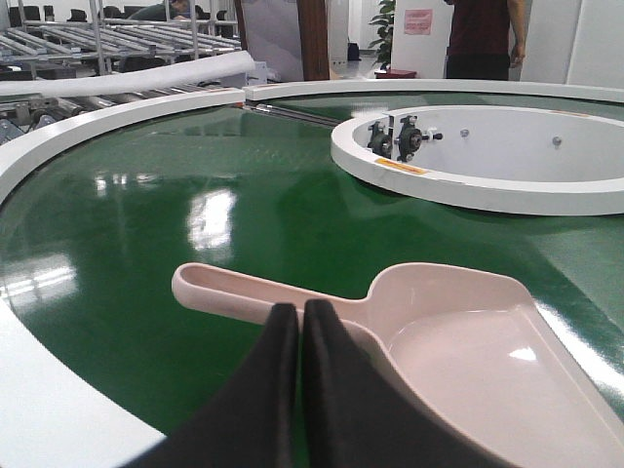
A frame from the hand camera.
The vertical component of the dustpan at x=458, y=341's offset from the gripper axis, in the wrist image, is 16.1 cm down.
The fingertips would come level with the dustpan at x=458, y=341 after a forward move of 21.2 cm.
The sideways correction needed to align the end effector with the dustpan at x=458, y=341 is 12.7 cm to the right.
